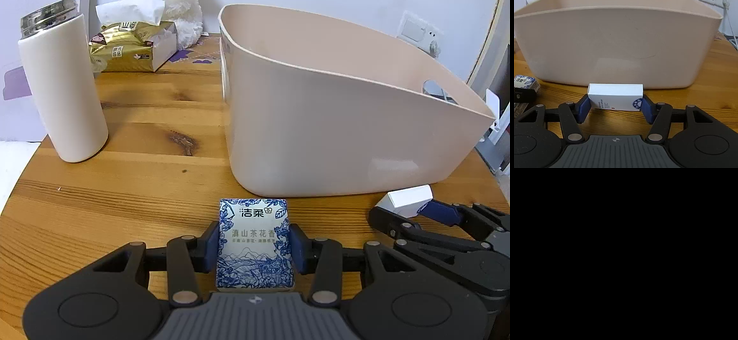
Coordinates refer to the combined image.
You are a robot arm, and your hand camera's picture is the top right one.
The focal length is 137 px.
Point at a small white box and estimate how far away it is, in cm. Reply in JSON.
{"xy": [615, 96], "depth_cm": 12.3}
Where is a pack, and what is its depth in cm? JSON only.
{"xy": [524, 83], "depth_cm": 15.2}
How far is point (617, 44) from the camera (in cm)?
12.5
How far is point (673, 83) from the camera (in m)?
0.161
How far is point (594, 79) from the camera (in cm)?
16.2
